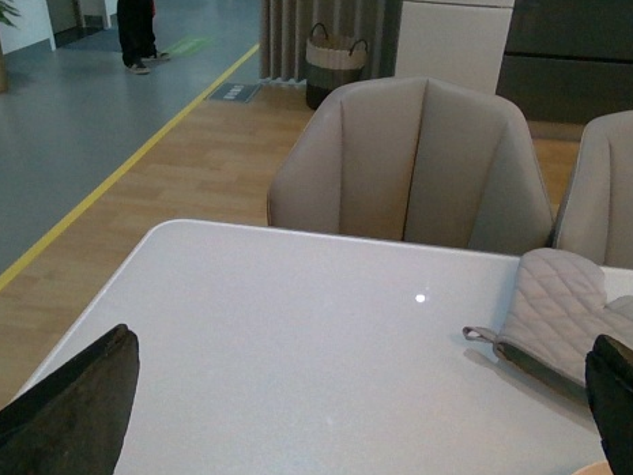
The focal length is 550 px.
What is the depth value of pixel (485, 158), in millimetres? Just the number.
870
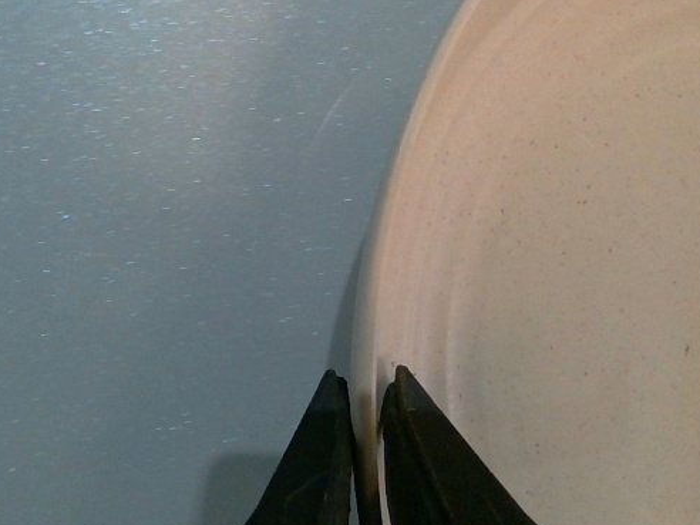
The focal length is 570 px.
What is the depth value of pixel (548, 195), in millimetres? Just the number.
126
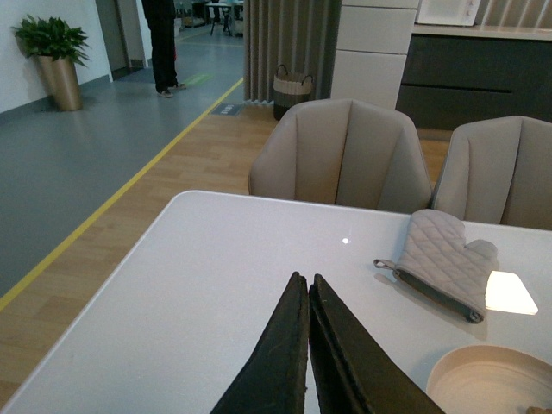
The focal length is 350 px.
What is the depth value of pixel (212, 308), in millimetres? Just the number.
532
